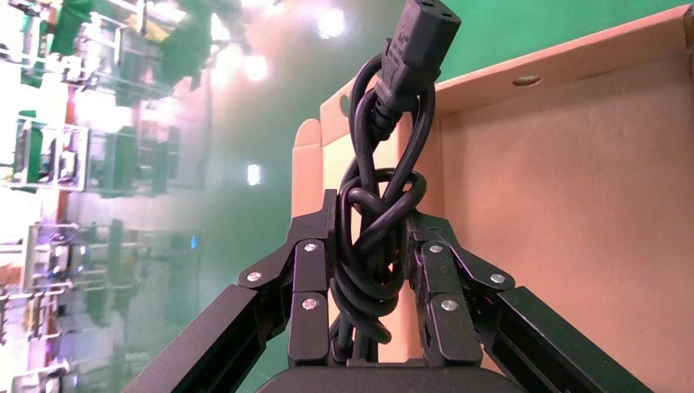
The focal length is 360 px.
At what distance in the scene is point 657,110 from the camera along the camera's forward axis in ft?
0.716

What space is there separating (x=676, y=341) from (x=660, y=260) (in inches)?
1.87

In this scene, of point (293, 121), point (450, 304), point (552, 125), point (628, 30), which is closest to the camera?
point (450, 304)

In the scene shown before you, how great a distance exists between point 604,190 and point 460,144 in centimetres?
11.3

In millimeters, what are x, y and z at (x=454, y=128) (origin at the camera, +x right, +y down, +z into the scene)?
(94, -63, 314)

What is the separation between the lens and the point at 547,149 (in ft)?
0.857

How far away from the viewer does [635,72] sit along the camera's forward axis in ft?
0.739

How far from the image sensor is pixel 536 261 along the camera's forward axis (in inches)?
10.45

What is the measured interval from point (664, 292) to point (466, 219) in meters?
0.135

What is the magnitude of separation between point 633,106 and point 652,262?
0.099m

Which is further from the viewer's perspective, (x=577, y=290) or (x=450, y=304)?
(x=577, y=290)

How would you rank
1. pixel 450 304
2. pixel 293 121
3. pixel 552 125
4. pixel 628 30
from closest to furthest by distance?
pixel 450 304, pixel 628 30, pixel 552 125, pixel 293 121

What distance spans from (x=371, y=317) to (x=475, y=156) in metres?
0.197

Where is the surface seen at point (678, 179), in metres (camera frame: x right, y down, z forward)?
(0.198, -0.013, 0.211)

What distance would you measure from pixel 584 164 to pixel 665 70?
69 millimetres

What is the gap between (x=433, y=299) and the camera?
0.101 m

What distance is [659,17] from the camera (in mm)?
186

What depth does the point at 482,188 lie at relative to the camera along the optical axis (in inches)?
11.66

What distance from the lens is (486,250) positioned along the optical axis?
293 mm

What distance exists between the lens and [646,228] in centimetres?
22.1

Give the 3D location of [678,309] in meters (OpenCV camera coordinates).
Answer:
(0.197, 0.065, 0.211)

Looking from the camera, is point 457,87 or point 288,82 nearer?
point 457,87

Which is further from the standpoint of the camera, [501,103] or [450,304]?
[501,103]
